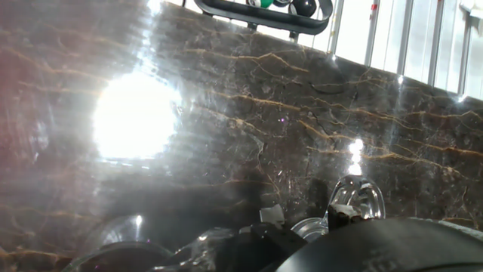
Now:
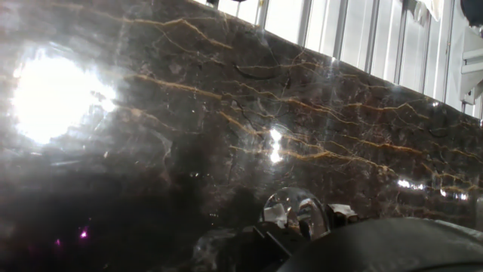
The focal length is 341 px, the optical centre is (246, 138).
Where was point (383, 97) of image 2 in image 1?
[447, 106]
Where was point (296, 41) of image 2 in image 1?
[363, 62]
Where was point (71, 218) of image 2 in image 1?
[198, 194]
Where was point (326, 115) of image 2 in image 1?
[391, 122]
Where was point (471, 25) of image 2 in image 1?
out of view
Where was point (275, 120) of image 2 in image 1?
[344, 127]
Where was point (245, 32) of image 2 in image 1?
[319, 59]
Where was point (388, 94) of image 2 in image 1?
[451, 103]
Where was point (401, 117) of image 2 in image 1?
[465, 123]
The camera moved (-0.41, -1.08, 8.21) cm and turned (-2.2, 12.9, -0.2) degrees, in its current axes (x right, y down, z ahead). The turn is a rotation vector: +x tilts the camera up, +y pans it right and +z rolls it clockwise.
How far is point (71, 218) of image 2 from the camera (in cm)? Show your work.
Match in image 1: (198, 194)
Lens distortion: small
Corrected for the turn = (198, 194) rotated by (2.2, -12.9, 0.2) degrees = (116, 183)
Parallax in x = 116 - 71 = 45 px
Pixels from centre = 116 - 246 = -130 px
Depth = (focal length * move right - pixels from centre * move ahead) / parallax = (341 * (-0.41) - (-130) * 8.21) / 45 = (-139.81 - (-1067.3)) / 45 = 927.49 / 45 = 20.6 cm
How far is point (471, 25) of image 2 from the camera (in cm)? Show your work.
Match in image 1: out of view, so can't triangulate
Depth by eye ~ 45.4 cm
